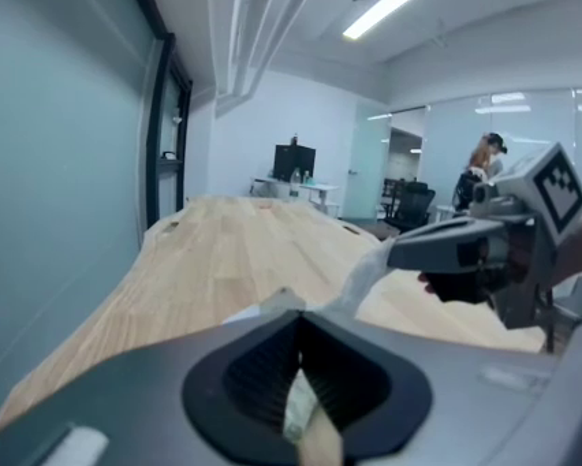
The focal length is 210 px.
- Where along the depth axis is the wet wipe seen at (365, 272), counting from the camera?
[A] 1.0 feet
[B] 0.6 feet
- B
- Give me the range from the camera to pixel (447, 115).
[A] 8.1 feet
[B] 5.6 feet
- A
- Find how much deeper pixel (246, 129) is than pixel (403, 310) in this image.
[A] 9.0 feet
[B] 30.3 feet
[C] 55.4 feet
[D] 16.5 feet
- A
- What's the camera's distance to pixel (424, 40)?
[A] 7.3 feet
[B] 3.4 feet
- A
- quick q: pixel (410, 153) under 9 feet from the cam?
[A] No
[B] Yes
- A
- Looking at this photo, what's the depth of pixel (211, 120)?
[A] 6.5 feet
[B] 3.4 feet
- A
